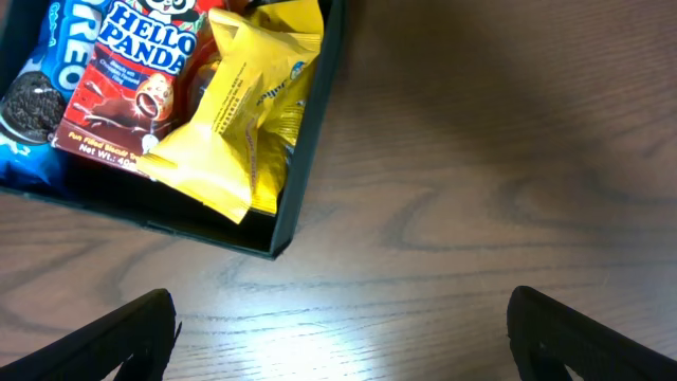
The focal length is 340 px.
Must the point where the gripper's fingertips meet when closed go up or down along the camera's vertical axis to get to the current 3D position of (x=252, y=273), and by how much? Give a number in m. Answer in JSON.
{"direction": "down", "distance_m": 0.035}

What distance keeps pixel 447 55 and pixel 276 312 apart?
25.7cm

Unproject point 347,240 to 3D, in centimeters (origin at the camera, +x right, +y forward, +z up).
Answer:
(1.0, 28.3, -4.2)

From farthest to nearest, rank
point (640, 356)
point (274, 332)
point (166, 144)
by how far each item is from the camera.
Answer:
point (274, 332) > point (166, 144) > point (640, 356)

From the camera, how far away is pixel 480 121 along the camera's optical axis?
286 millimetres

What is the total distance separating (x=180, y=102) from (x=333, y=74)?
12.7cm

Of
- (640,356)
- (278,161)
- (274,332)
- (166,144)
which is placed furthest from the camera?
(274,332)

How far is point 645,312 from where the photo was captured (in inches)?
11.06

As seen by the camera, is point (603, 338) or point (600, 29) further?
point (600, 29)

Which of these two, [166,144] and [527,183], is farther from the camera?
[527,183]

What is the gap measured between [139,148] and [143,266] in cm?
12.9

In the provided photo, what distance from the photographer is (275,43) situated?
191 millimetres

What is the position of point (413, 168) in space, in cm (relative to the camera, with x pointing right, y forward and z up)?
(6.4, 28.5, 1.7)

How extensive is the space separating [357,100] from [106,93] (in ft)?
0.578

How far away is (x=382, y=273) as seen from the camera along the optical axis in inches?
11.11

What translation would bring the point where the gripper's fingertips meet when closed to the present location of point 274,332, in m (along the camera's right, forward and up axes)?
(-0.050, 0.186, -0.083)

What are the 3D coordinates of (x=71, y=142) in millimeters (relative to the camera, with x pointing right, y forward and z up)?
(-151, 195, 27)

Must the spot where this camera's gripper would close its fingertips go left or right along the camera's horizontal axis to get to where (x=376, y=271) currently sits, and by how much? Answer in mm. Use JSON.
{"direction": "right", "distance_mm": 34}

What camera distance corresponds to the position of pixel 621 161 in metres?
0.286

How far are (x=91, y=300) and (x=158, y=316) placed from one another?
0.252 metres

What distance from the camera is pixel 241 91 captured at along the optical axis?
18.1 cm

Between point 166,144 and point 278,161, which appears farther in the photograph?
point 278,161

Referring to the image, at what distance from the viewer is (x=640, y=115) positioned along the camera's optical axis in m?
0.287

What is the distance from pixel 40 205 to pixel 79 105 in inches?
5.64

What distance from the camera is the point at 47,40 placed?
7.98 inches

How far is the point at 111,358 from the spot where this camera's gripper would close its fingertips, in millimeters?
53

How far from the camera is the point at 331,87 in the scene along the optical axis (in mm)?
286
